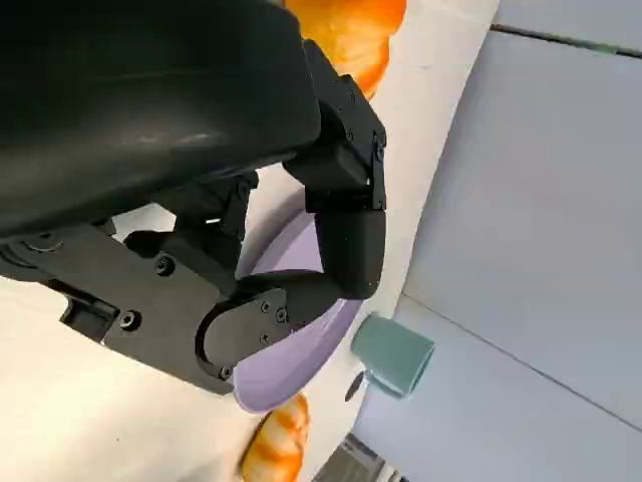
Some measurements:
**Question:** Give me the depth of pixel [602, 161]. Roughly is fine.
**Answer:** approximately 431 mm

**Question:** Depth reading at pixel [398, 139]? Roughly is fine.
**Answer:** approximately 393 mm

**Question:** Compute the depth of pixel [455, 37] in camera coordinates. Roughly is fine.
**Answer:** approximately 393 mm

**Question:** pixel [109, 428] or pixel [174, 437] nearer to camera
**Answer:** pixel [109, 428]

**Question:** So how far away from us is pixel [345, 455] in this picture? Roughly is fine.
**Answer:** approximately 1735 mm

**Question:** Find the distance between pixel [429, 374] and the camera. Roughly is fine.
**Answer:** approximately 679 mm

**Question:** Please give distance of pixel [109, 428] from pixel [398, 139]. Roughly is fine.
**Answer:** approximately 333 mm

